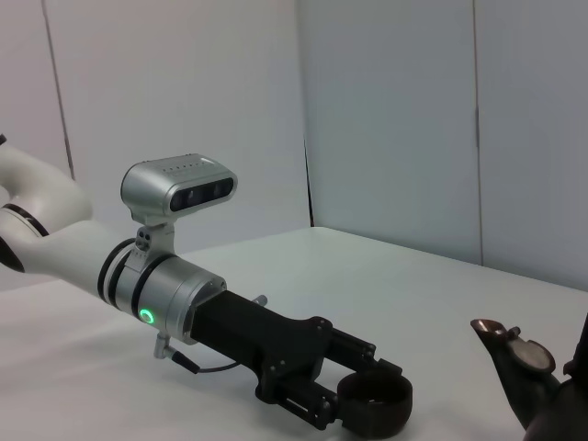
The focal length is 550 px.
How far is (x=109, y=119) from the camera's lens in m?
0.83

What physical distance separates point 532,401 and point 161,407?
0.28 metres

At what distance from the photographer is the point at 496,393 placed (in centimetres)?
41.8

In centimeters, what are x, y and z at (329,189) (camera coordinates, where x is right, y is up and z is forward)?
(5.2, 5.8, 99.3)

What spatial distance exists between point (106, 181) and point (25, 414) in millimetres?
456

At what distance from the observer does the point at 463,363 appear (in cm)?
46.8

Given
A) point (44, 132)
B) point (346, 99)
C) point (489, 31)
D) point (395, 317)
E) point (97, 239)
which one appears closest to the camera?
point (97, 239)

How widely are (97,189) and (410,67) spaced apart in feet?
1.60

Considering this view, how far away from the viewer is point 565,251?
631mm

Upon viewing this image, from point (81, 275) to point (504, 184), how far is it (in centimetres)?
49.4

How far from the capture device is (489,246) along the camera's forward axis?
721 millimetres

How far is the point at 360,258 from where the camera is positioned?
80.6cm

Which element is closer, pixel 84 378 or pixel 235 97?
pixel 84 378

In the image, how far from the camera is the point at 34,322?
0.66m

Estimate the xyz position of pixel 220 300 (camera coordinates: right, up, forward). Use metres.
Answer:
(-0.059, -0.059, 0.415)

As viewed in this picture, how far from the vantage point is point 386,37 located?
31.61 inches

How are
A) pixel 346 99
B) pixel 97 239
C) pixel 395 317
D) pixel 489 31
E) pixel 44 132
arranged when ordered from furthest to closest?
pixel 346 99
pixel 44 132
pixel 489 31
pixel 395 317
pixel 97 239

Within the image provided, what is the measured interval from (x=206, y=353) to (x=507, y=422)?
273mm

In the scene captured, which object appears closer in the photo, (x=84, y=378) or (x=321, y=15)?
(x=84, y=378)

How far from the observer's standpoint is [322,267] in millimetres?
775

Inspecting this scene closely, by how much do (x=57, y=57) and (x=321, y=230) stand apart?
50.6cm

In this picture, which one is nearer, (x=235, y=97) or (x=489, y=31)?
(x=489, y=31)

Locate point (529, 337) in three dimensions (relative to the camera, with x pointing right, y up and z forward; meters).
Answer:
(0.207, -0.105, 0.506)
